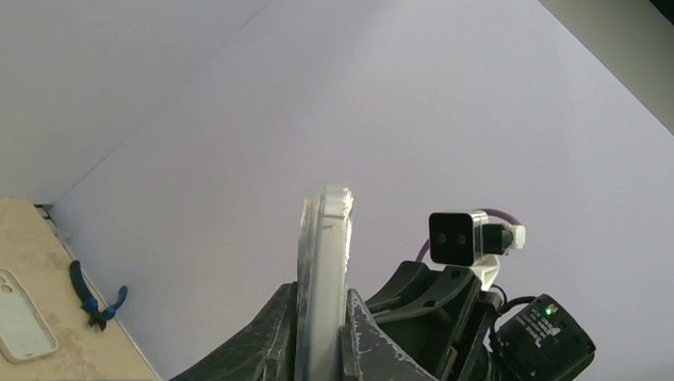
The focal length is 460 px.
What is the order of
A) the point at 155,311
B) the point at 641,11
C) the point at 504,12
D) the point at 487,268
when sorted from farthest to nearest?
the point at 641,11 → the point at 155,311 → the point at 504,12 → the point at 487,268

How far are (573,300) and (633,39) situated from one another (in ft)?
6.693

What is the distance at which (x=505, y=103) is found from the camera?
31.08 inches

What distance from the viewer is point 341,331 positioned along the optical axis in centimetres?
10.4

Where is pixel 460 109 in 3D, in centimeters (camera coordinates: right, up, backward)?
(21.6, 14.1, -80.4)

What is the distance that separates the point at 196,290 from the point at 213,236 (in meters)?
0.106

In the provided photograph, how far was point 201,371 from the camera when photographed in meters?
0.078

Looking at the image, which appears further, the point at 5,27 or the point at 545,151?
the point at 545,151

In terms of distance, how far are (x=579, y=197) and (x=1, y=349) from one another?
0.879 metres

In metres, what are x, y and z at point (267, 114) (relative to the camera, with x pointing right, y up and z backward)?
(-0.129, 0.141, -0.870)

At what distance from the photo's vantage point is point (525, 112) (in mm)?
782

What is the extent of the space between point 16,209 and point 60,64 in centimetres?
30.0

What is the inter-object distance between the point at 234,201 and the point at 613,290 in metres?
0.675

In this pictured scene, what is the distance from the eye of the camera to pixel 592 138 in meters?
0.756

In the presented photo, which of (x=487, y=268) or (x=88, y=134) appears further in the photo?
(x=88, y=134)

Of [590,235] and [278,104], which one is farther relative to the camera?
[278,104]

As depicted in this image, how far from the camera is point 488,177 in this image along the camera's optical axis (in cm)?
78.2

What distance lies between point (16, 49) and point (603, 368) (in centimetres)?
98.5

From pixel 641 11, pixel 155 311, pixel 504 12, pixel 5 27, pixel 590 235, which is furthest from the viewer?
pixel 641 11

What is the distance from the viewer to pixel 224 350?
3.51 inches

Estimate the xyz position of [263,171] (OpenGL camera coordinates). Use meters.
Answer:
(-0.136, 0.033, -0.859)

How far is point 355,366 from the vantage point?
0.266ft

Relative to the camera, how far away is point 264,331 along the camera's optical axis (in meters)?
0.100
